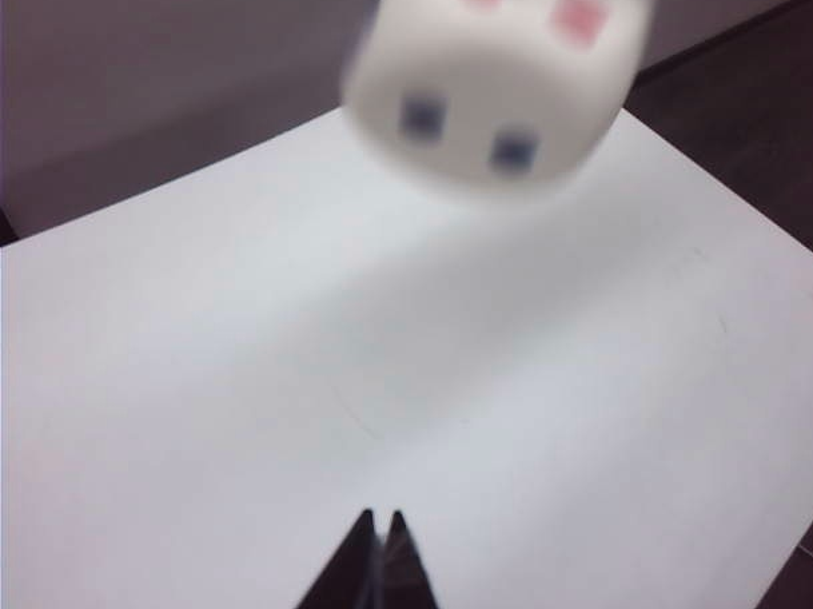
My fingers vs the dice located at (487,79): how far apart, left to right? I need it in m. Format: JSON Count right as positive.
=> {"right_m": 0.022}
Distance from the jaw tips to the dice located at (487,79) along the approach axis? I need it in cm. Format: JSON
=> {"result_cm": 10.6}
